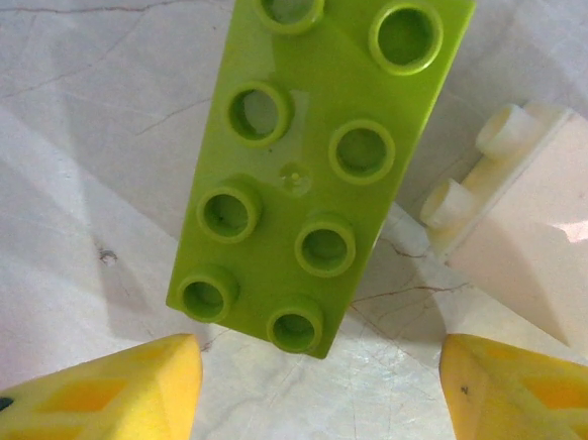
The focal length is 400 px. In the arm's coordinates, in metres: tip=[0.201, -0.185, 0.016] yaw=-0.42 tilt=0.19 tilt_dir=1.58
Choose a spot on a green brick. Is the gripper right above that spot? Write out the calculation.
Green brick: pixel (314, 155)
Going straight down, the gripper lands at: (321, 348)
Error right in the image ≈ 0.000 m
Error up in the image ≈ 0.049 m
Image right, in the arm's axes = (cos(yaw), sin(yaw)) = (cos(-0.42), sin(-0.42)) = (0.913, -0.408)
Image up, in the arm's axes = (-sin(yaw), cos(yaw)) = (0.408, 0.913)
Move = error right × image right + error up × image up = 0.000 × (0.913, -0.408) + 0.049 × (0.408, 0.913) = (0.020, 0.045) m
New position = tip + move = (0.201, -0.185) + (0.020, 0.045) = (0.221, -0.140) m
Length of the move = √(0.020² + 0.045²) = 0.049 m
Lined up (within 0.02 m)? 0.049 ≥ 0.02, so no
